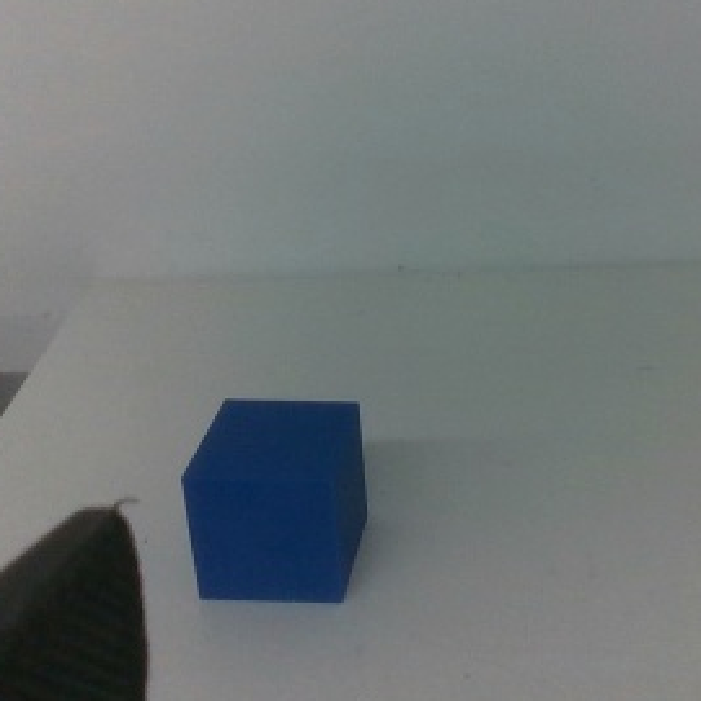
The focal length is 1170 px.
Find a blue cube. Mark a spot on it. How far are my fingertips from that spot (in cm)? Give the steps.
Where the fingertips would meet: at (510, 569), depth ~ 11.9 cm
Blue cube: at (275, 495), depth ~ 38.4 cm
Ahead = object depth - fingertip depth = 38.4 - 11.9 = 26.5 cm
Right of the fingertips ~ -6.9 cm
Down from the fingertips ~ 3.9 cm
Distance = sqrt(ahead**2 + right**2 + down**2) = sqrt(26.5**2 + (-6.9)**2 + 3.9**2) = 27.7 cm
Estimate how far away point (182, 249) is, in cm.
64.1
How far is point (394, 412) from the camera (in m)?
0.519
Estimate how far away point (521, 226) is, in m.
0.634
